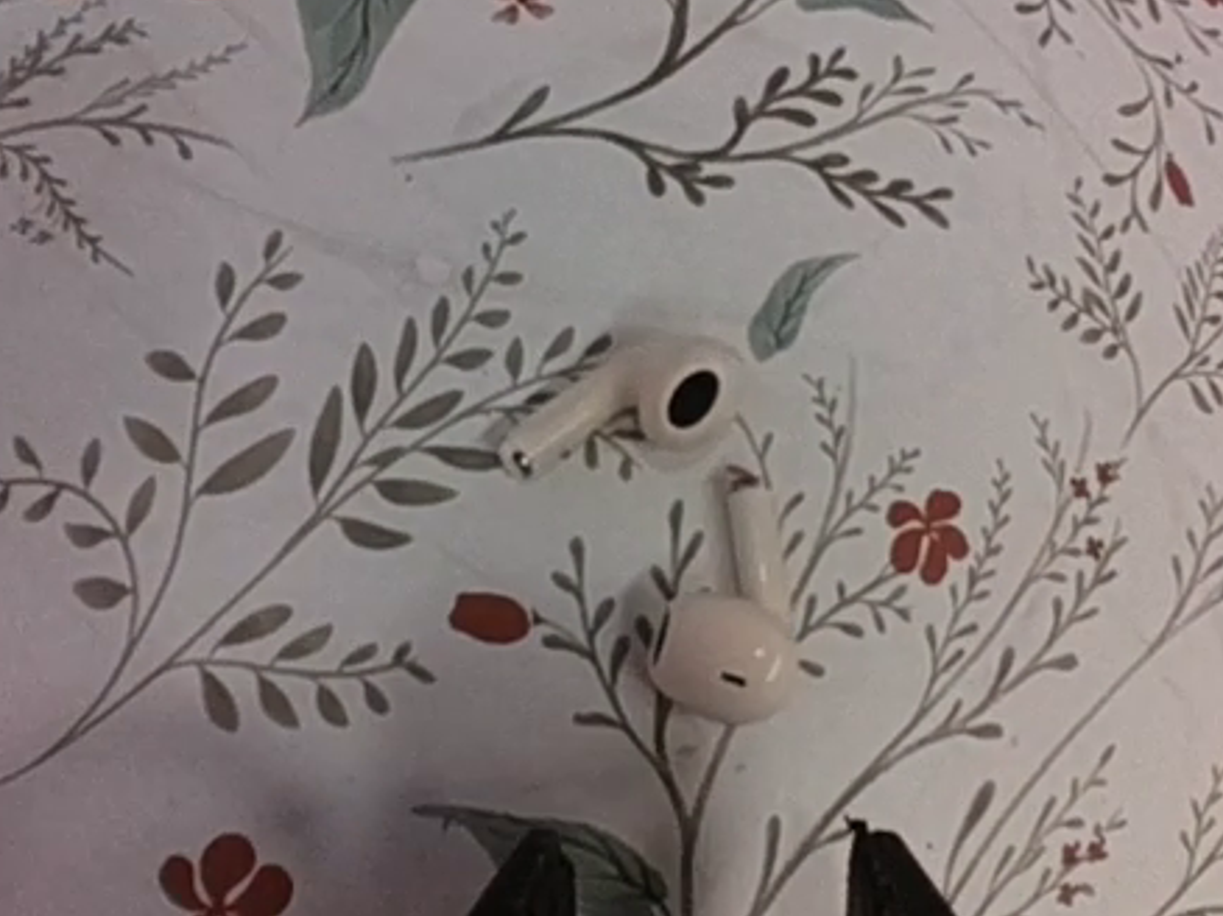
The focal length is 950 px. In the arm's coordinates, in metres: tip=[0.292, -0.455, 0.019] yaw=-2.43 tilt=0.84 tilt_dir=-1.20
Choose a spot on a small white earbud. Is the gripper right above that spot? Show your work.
Small white earbud: pixel (727, 652)
Going straight down, the gripper lands at: (667, 850)
Gap right in the image ≈ 0.005 m
Gap up in the image ≈ 0.025 m
Image right, in the arm's axes = (cos(yaw), sin(yaw)) = (cos(-2.43), sin(-2.43)) = (-0.757, -0.653)
Image up, in the arm's axes = (-sin(yaw), cos(yaw)) = (0.653, -0.757)
Move = gap right × image right + gap up × image up = 0.005 × (-0.757, -0.653) + 0.025 × (0.653, -0.757) = (0.013, -0.022) m
Goal = tip + move = (0.292, -0.455) + (0.013, -0.022) = (0.305, -0.477) m
Length of the move = √(0.013² + (-0.022)²) = 0.026 m
Lined up (within 0.02 m)? 0.026 ≥ 0.02, so no
